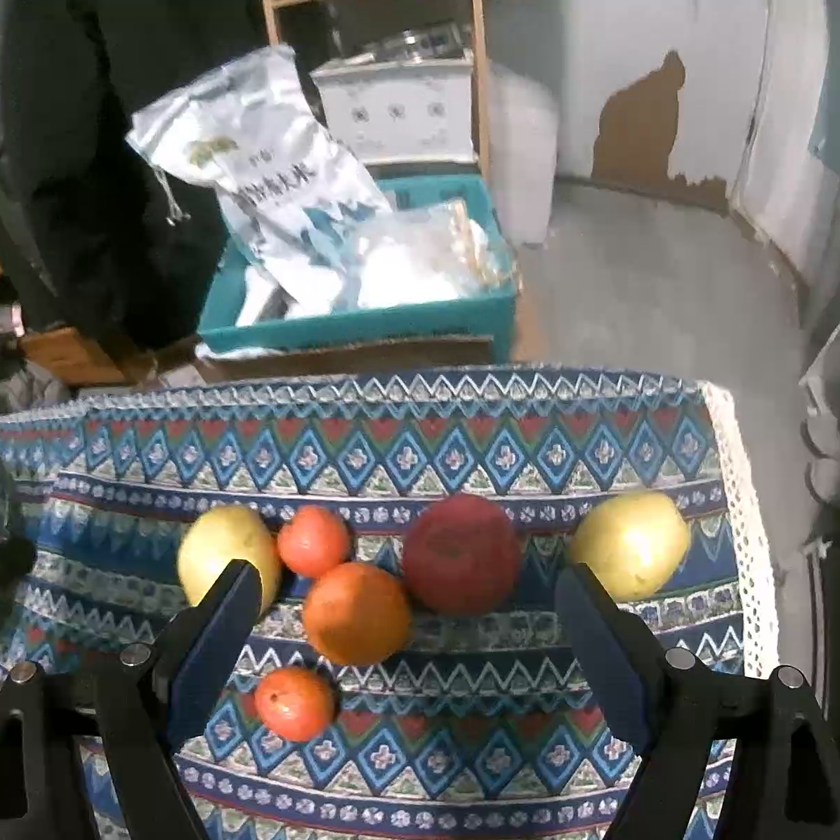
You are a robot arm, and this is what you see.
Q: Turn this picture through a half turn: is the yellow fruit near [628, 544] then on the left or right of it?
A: left
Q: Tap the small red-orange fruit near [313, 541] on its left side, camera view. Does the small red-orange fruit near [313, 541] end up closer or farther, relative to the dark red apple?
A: closer
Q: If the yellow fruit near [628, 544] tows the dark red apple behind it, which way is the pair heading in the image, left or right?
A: right
